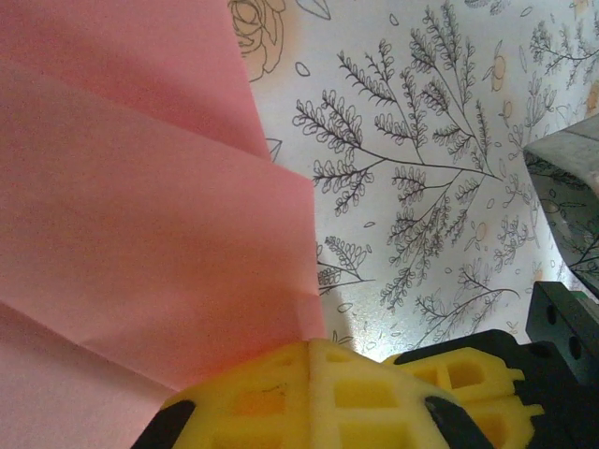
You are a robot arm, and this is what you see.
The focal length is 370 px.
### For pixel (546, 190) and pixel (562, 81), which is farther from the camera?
I'd go with pixel (562, 81).

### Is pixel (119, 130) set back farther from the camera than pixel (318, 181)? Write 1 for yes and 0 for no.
0

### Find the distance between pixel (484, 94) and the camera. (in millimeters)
Roughly 144 millimetres from the viewpoint.

